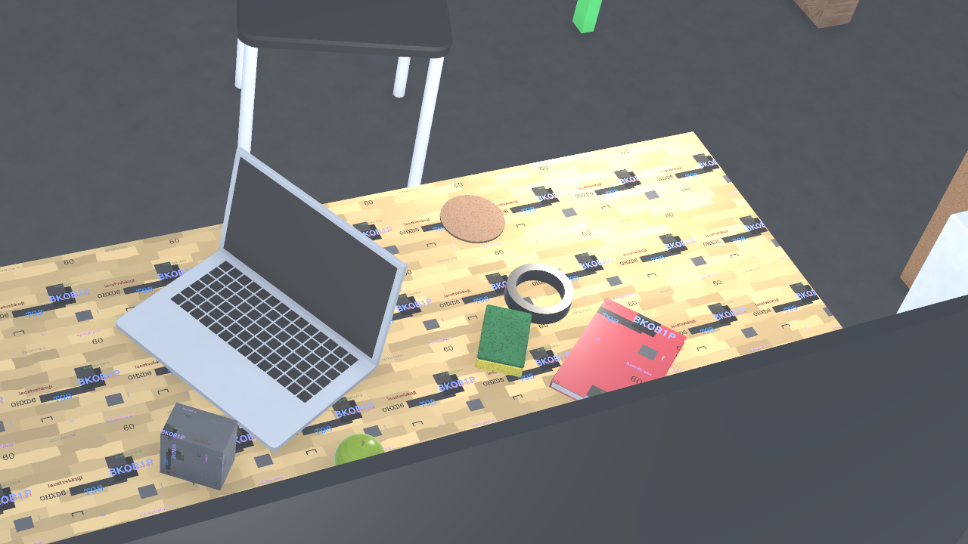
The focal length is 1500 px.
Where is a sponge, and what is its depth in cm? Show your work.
Location: (504, 341)
Opposite edges: (480, 336), (527, 344)
Span in pixels = sqrt((527 - 480)^2 + (344 - 336)^2) = 48 px
Actual span ≈ 7.0 cm
Depth = focal length * actual span / span in pixels = 1500 * 7.0 / 48 = 218.8 cm
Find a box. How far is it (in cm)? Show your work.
Location: (198, 446)
Opposite edges: (160, 435), (234, 457)
Span in pixels = sqrt((234 - 160)^2 + (457 - 435)^2) = 77 px
Actual span ≈ 10.2 cm
Depth = focal length * actual span / span in pixels = 1500 * 10.2 / 77 = 198.7 cm
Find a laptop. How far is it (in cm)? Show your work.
Location: (274, 309)
Opposite edges: (206, 399), (337, 215)
Span in pixels = sqrt((337 - 206)^2 + (399 - 215)^2) = 226 px
Actual span ≈ 30.8 cm
Depth = focal length * actual span / span in pixels = 1500 * 30.8 / 226 = 204.4 cm
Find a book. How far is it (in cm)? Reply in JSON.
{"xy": [616, 353], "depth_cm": 221.6}
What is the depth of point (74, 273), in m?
2.167
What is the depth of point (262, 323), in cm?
214.4
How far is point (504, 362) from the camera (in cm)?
215.1
